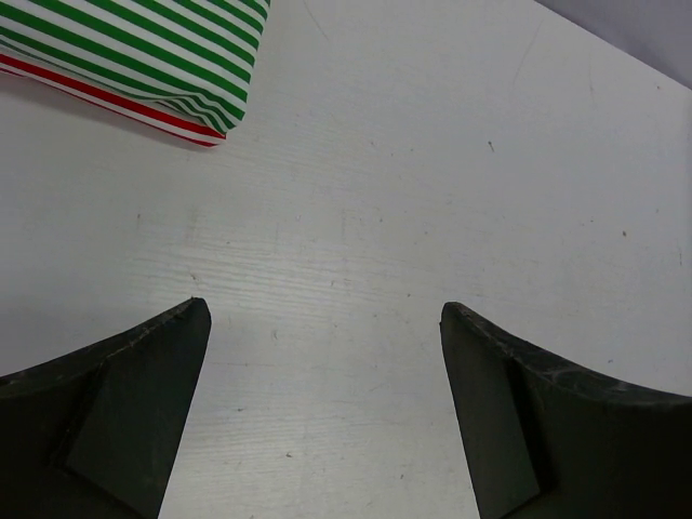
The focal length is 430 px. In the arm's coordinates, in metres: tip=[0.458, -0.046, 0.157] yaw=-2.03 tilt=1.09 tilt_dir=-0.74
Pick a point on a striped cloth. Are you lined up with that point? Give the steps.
Striped cloth: pixel (167, 64)
Spot straight below the gripper: (231, 315)
Error right in the picture: about -0.052 m
Error up in the picture: about 0.119 m
Picture right, in the arm's axes = (cos(yaw), sin(yaw)) = (cos(-2.03), sin(-2.03)) = (-0.443, -0.896)
Picture up, in the arm's axes = (-sin(yaw), cos(yaw)) = (0.896, -0.443)
Move = error right * picture right + error up * picture up = -0.052 * (-0.443, -0.896) + 0.119 * (0.896, -0.443) = (0.130, -0.006) m
Goal = tip + move = (0.458, -0.046) + (0.130, -0.006) = (0.588, -0.052) m
Distance to move = sqrt(0.130^2 + (-0.006)^2) = 0.130 m
Lined up (within 0.02 m)? 0.130 >= 0.02, so no
